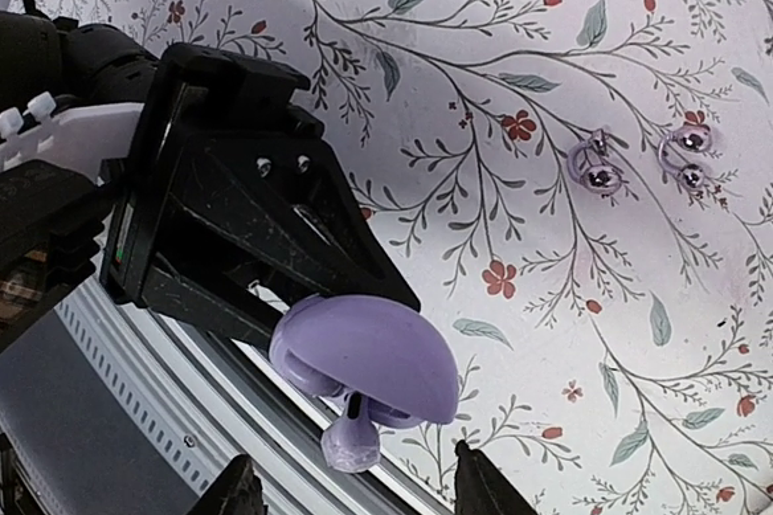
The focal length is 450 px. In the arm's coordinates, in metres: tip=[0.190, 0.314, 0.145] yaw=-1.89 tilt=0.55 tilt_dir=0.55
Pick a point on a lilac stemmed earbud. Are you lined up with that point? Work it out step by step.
Lilac stemmed earbud: at (363, 348)
Spot straight below the gripper: (397, 425)
Error right in the picture ≈ 0.001 m
Error up in the picture ≈ 0.030 m
Picture right, in the arm's axes = (cos(yaw), sin(yaw)) = (cos(-1.89), sin(-1.89)) = (-0.314, -0.949)
Picture up, in the arm's axes = (-sin(yaw), cos(yaw)) = (0.949, -0.314)
Move = error right * picture right + error up * picture up = 0.001 * (-0.314, -0.949) + 0.030 * (0.949, -0.314) = (0.028, -0.010) m
New position = tip + move = (0.190, 0.314) + (0.028, -0.010) = (0.218, 0.304) m
Distance to move = sqrt(0.028^2 + (-0.010)^2) = 0.030 m
Lined up (within 0.02 m)? 0.030 >= 0.02, so no
